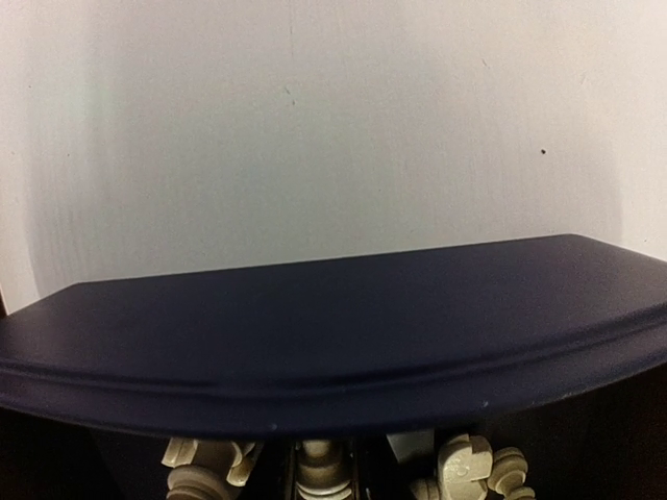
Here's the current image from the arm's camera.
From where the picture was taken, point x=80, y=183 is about 8.6 centimetres away.
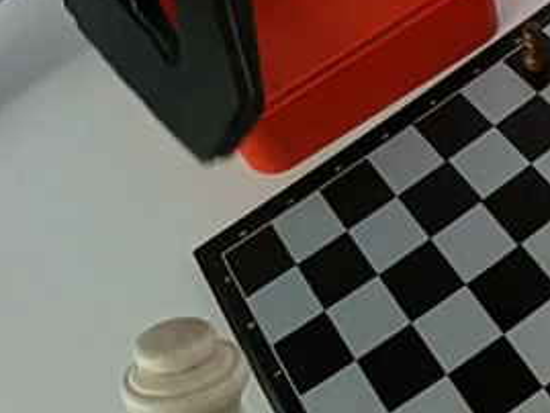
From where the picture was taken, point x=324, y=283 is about 35.6 centimetres away.
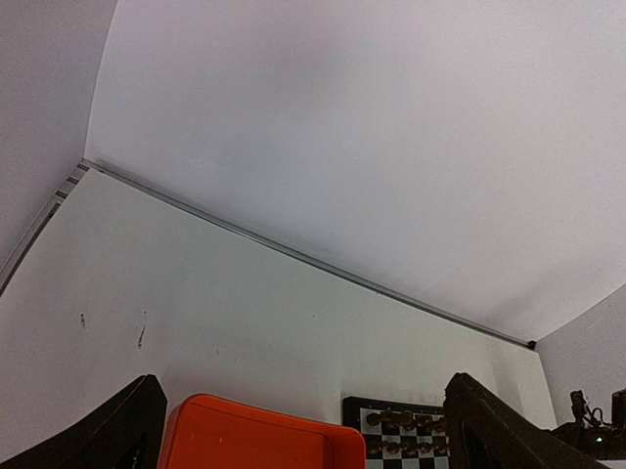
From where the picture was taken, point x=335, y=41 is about 29.8 centimetres away.
